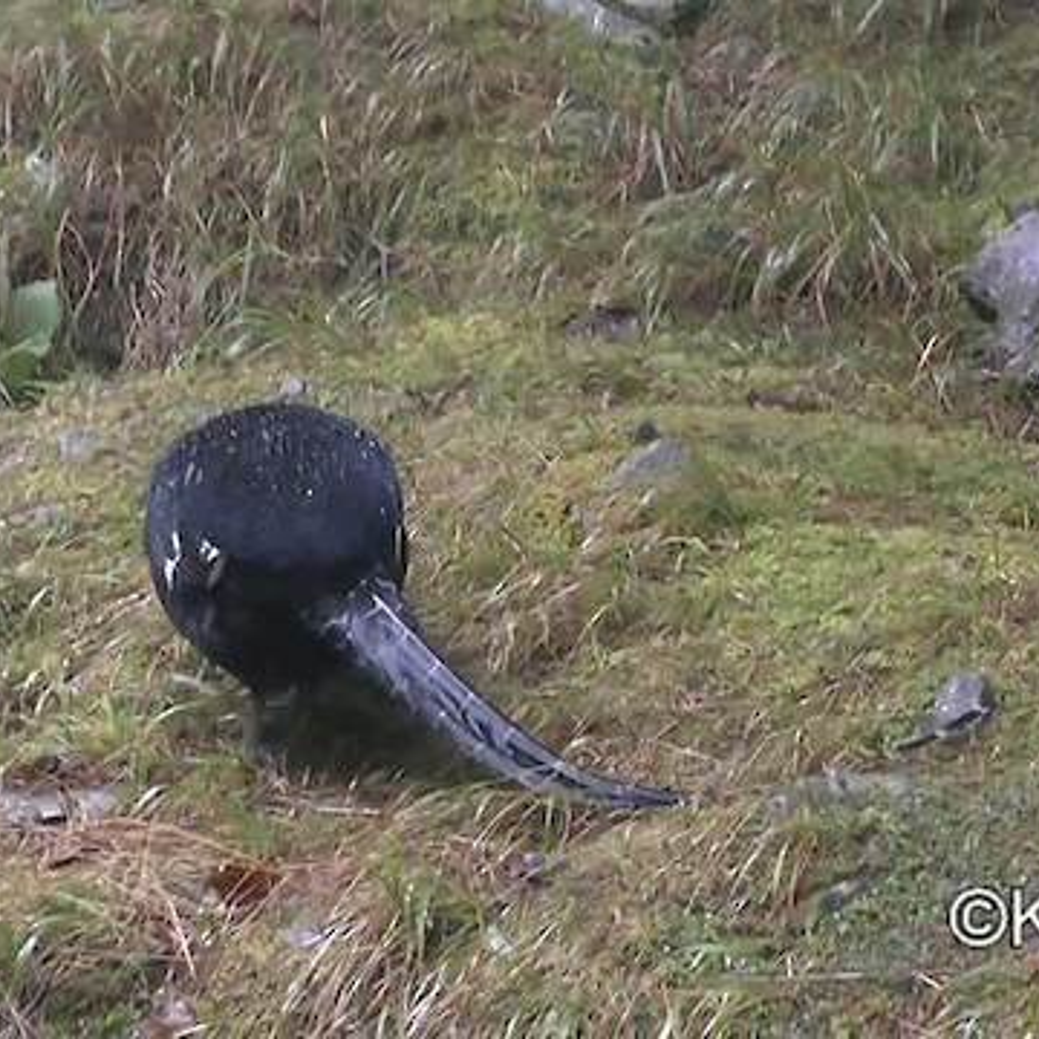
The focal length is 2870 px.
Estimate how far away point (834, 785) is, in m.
4.352
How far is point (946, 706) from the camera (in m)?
4.695
